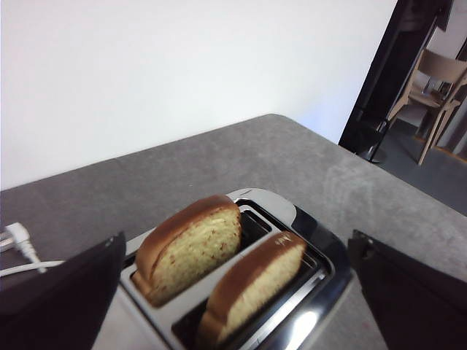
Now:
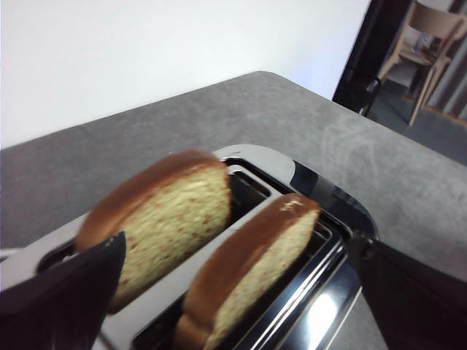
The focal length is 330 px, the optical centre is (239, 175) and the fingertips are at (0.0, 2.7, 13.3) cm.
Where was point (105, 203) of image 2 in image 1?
[158, 231]
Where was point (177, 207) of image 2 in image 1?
[203, 236]
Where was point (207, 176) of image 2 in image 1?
[225, 215]
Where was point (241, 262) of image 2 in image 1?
[247, 277]
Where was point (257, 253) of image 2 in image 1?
[257, 272]
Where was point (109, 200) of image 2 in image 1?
[161, 228]
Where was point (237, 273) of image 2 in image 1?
[243, 285]
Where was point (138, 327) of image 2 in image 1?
[174, 319]
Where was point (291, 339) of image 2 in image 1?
[281, 337]
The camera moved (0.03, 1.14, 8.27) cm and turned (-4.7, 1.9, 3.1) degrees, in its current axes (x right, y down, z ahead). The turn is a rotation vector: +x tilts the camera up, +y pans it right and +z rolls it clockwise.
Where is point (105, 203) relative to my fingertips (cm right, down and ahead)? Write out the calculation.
Same point in image 1: (158, 231)
Lens distortion: small
Without the rotation = (158, 231) rotated by (4.7, -1.9, -3.1) degrees = (150, 208)
Shift in x = 150 - 105 = 45 px
Pixels from centre = 150 - 239 = -89 px
Depth = (focal length · move right - pixels from centre · move ahead) / shift = (330 · 0.03 - (-89) · 8.27) / 45 = (9.9 - (-736.03)) / 45 = 745.93 / 45 = 16.6 cm
Right of the camera = (x - centre x) · depth / focal length = (105 - 239) · 16.6 / 330 = -6.7 cm
Down from the camera = (y - centre y) · depth / focal length = (203 - 175) · 16.6 / 330 = 1.4 cm
From the fingertips = (right, down, depth) - fingertips = (-6.7, 1.4, 16.6) - (0.0, 2.7, 13.3) = (-6.7, -1.3, 3.3) cm
Is that point where the fingertips would close? no
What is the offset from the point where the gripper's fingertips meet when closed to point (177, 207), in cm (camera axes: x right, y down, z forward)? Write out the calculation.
Same point in image 1: (203, 236)
Lens distortion: small
Without the rotation = (203, 236) rotated by (4.7, -1.9, -3.1) degrees = (195, 211)
Shift in x = 195 - 177 = 18 px
Pixels from centre = 195 - 239 = -44 px
Depth = (focal length · move right - pixels from centre · move ahead) / shift = (330 · 0.03 - (-44) · 8.27) / 18 = (9.9 - (-363.88)) / 18 = 373.78 / 18 = 20.8 cm
Right of the camera = (x - centre x) · depth / focal length = (177 - 239) · 20.8 / 330 = -3.9 cm
Down from the camera = (y - centre y) · depth / focal length = (207 - 175) · 20.8 / 330 = 2.0 cm
From the fingertips = (right, down, depth) - fingertips = (-3.9, 2.0, 20.8) - (0.0, 2.7, 13.3) = (-3.9, -0.7, 7.5) cm
Is that point where the fingertips would close? no
